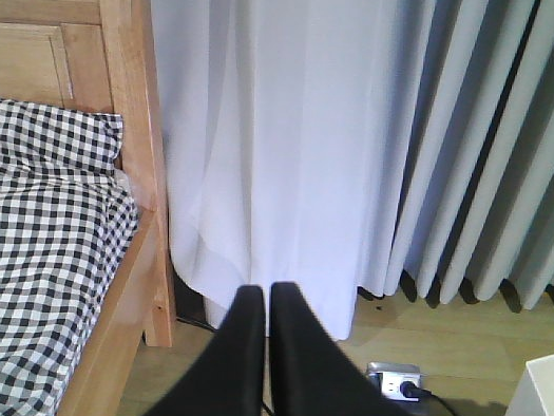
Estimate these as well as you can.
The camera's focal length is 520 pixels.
What depth would a depth sensor at the camera report for pixel x=330, y=52 (mm)? A rough figure will do. Digits only.
906

which of pixel x=476, y=321 and pixel x=109, y=84 does the camera see from farther away
pixel x=476, y=321

Depth estimate for pixel x=521, y=27, please. Answer in mm. A rough figure will do. Digits only.
952

If you stretched a string from pixel x=336, y=108 straight to pixel x=109, y=84, how long would it be (mm)? A rough figure will do. Digits only.
399

How far is it from pixel x=228, y=60 over to pixel x=521, y=27 (mm)? A rough figure will do. Digits only.
534

